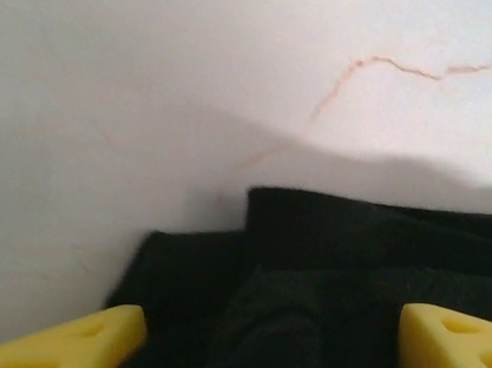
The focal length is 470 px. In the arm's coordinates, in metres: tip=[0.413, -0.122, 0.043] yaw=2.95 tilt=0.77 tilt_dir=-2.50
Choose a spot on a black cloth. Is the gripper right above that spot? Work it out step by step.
Black cloth: at (273, 315)
Going straight down, the gripper lands at: (272, 328)
Error right in the picture ≈ -0.004 m
Error up in the picture ≈ 0.004 m
Picture right, in the arm's axes = (cos(yaw), sin(yaw)) = (cos(2.95), sin(2.95)) = (-0.982, 0.190)
Picture up, in the arm's axes = (-sin(yaw), cos(yaw)) = (-0.190, -0.982)
Move = error right · picture right + error up · picture up = -0.004 · (-0.982, 0.190) + 0.004 · (-0.190, -0.982) = (0.003, -0.005) m
New position = tip + move = (0.413, -0.122) + (0.003, -0.005) = (0.416, -0.127) m
Distance to move = √(0.003² + (-0.005)²) = 0.006 m
Lined up (within 0.02 m)? 0.006 < 0.02, so yes
